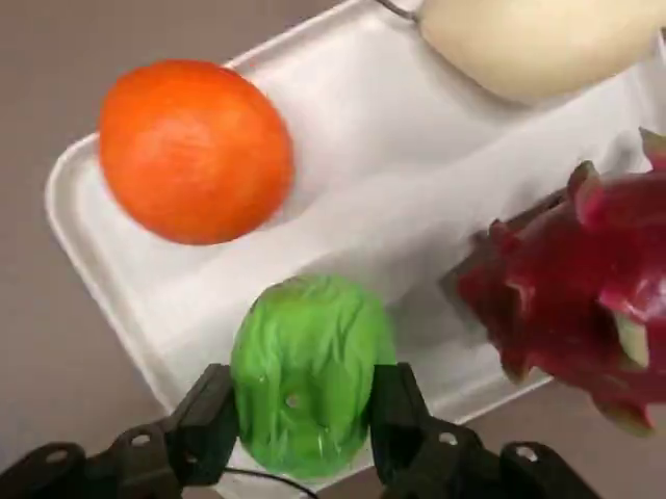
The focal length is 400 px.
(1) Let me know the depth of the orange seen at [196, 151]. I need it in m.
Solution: 0.134 meters
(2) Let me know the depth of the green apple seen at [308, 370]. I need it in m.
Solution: 0.120 meters
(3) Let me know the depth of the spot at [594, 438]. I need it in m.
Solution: 0.237 meters
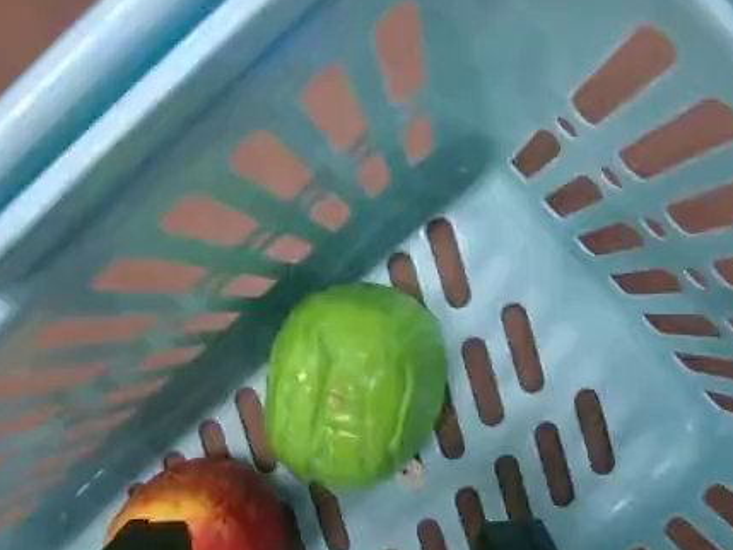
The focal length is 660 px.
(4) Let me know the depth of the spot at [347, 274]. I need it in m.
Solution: 0.278 meters
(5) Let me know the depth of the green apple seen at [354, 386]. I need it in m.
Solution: 0.209 meters
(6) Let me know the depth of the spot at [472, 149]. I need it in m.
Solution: 0.251 meters
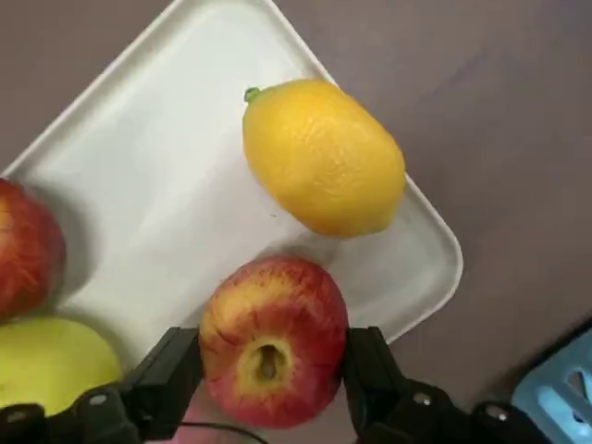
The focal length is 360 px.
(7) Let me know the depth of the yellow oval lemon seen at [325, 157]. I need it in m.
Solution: 0.147 meters
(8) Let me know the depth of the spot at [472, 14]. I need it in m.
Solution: 0.190 meters
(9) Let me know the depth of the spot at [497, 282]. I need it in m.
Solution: 0.214 meters
